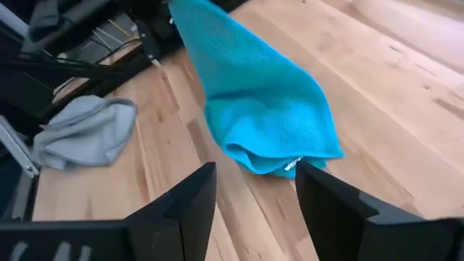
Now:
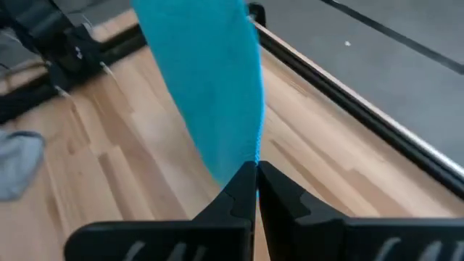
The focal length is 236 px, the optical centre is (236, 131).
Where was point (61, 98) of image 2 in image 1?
[153, 67]
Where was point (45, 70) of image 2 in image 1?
[140, 43]
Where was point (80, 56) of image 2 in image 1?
[171, 22]
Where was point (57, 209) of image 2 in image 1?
[145, 178]
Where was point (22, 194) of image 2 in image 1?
[116, 161]
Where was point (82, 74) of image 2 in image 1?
[172, 41]
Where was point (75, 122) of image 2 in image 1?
[165, 89]
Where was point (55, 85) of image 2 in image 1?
[148, 54]
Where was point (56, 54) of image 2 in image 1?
[150, 18]
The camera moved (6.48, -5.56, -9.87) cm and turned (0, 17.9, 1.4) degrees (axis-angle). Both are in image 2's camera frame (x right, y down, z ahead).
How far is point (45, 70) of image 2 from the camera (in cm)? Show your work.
In image 1: (140, 43)
Lens distortion: small
With the camera's turn undone = (140, 43) rotated by (0, -17.9, -1.4) degrees = (35, 28)
Shift in y = 28 - 70 = -42 px
Pixels from centre = 28 - 131 = -103 px
Depth = (focal length * move down - pixels from centre * move ahead) / shift = (236 * (-5.56) - (-103) * (-9.87)) / (-42) = (-1312.16 - 1016.61) / (-42) = -2328.77 / (-42) = 55.4 cm
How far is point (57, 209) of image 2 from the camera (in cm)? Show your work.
In image 1: (145, 178)
Lens distortion: small
With the camera's turn undone = (145, 178) rotated by (0, -17.9, -1.4) degrees = (47, 191)
Shift in y = 191 - 209 = -18 px
Pixels from centre = 191 - 131 = 60 px
Depth = (focal length * move down - pixels from centre * move ahead) / shift = (236 * (-5.56) - 60 * (-9.87)) / (-18) = (-1312.16 - (-592.2)) / (-18) = -719.96 / (-18) = 40.0 cm
